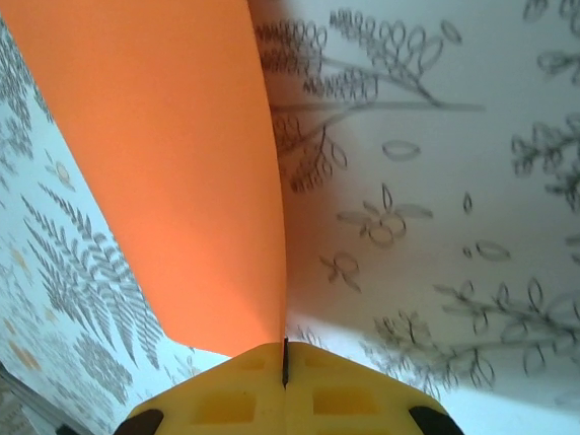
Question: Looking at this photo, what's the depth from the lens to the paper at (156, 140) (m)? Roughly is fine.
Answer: 0.10 m

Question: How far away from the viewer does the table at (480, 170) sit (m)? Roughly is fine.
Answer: 0.06 m

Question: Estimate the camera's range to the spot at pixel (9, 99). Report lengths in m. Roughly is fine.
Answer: 0.15 m

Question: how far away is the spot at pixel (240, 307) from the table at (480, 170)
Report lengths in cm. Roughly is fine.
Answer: 8 cm

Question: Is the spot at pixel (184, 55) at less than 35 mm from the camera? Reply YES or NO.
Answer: NO

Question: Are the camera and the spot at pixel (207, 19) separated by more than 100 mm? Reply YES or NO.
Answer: NO

